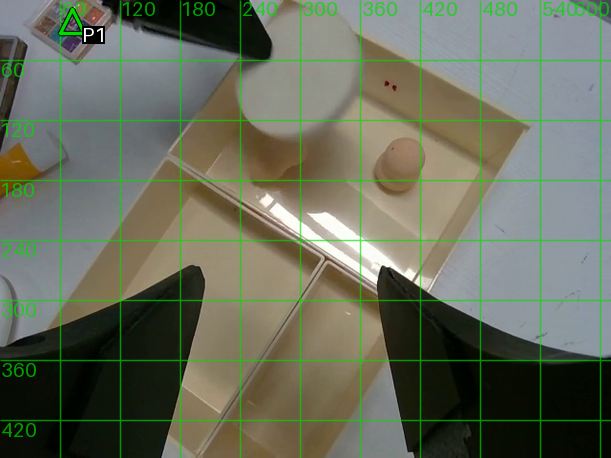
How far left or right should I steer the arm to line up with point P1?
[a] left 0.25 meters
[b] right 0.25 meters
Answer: [a] left 0.25 meters
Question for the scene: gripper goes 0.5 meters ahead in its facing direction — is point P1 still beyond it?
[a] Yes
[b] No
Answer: [b] No
